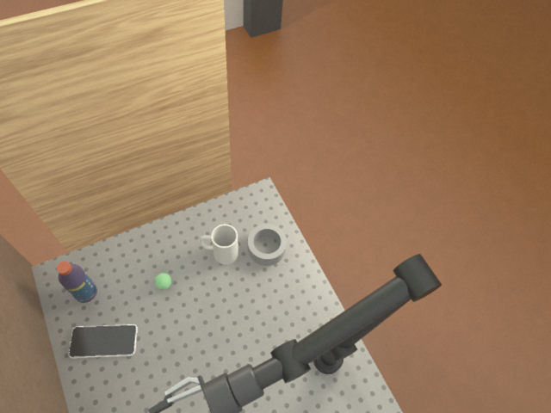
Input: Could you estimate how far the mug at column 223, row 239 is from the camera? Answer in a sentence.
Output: It's about 4.2 feet away.
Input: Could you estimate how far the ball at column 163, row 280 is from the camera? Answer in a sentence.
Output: It's about 4.0 feet away.
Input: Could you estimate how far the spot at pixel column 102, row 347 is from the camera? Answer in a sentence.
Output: It's about 3.8 feet away.
